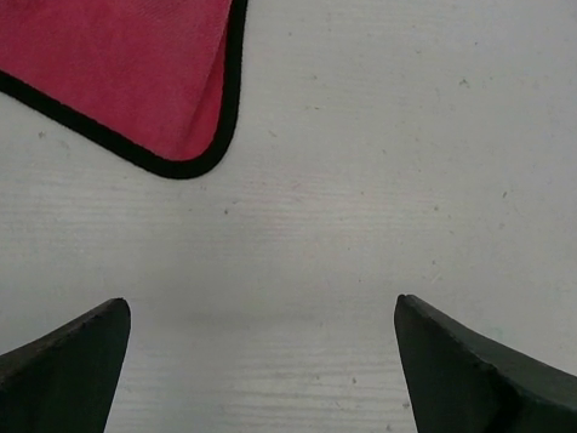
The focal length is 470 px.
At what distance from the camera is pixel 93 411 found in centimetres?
11.6

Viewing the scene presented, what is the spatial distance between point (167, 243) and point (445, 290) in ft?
0.51

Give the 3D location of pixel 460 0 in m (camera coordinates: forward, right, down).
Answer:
(0.283, 0.103, -0.129)

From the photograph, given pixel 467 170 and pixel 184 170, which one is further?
pixel 467 170

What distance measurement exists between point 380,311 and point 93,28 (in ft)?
0.70

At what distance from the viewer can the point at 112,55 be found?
0.808 ft

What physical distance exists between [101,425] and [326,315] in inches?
5.95

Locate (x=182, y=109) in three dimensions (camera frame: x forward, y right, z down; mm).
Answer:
(245, -55, -55)

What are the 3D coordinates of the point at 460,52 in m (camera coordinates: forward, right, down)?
(0.280, 0.102, -0.097)

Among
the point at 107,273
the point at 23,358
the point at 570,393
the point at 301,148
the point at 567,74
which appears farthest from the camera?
the point at 567,74

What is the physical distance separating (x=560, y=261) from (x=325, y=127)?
6.37 inches

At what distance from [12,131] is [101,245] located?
0.240 ft

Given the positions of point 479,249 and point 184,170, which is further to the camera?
point 479,249

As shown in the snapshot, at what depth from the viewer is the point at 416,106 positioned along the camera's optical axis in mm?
273

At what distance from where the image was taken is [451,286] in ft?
0.88

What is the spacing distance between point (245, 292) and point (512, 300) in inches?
6.10

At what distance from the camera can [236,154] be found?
25.5cm

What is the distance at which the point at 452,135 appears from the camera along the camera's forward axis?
275 millimetres

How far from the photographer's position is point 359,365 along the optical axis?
25.6 centimetres

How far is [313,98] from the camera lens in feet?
0.87

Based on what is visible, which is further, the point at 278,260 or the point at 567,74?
the point at 567,74

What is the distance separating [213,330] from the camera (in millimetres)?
246

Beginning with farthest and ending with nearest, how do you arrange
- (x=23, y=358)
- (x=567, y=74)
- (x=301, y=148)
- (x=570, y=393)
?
1. (x=567, y=74)
2. (x=301, y=148)
3. (x=23, y=358)
4. (x=570, y=393)
